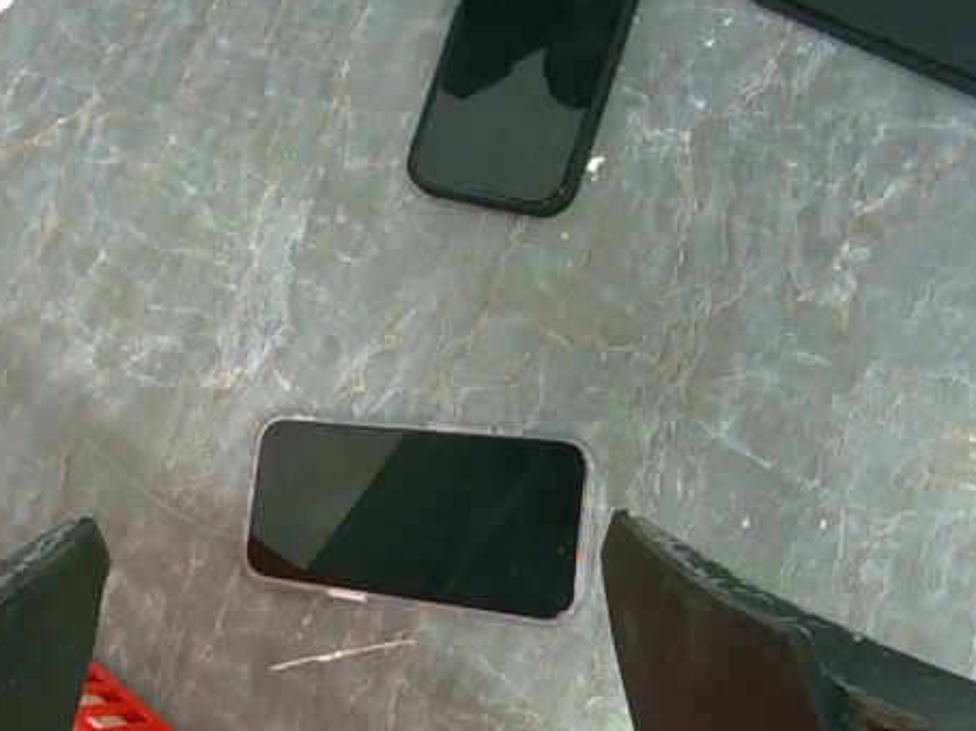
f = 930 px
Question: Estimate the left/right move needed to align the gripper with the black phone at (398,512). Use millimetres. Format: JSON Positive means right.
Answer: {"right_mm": 16}

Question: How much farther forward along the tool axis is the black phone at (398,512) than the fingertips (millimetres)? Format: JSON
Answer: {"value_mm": 138}

